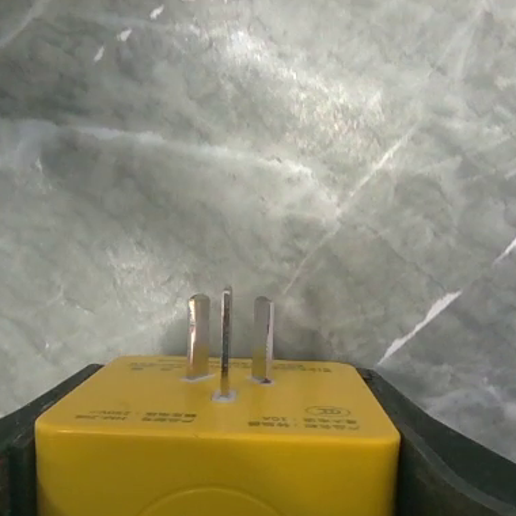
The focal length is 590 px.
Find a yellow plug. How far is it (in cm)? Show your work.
Location: (215, 477)
Opposite edges: (37, 462), (395, 462)
Size in pixels = 395 - 37 = 358 px
Actual size ≈ 5.7 cm
Distance = focal length × actual size / size in pixels = 590 × 5.7 / 358 = 9.4 cm
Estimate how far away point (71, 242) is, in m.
0.171
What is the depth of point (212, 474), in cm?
9.1
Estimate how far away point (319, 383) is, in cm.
12.6
